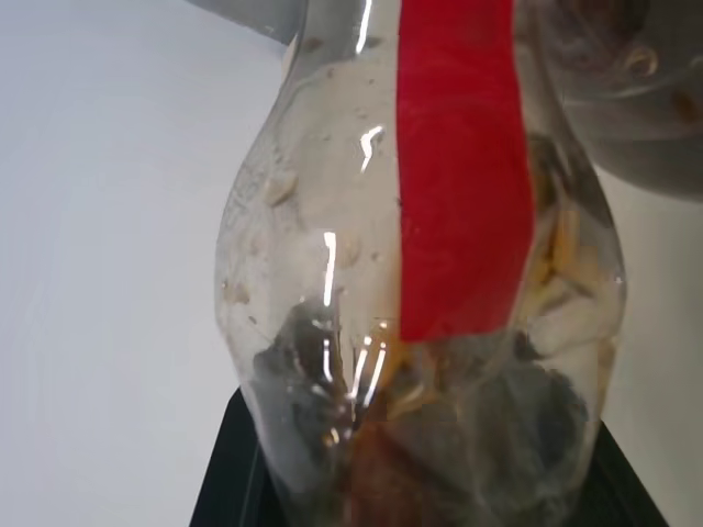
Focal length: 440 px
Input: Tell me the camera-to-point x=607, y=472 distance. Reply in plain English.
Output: It's about 6.7 cm away.
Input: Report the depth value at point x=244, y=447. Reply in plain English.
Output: 6.6 cm from the camera.
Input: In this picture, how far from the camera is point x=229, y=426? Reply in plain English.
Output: Looks like 6.9 cm.
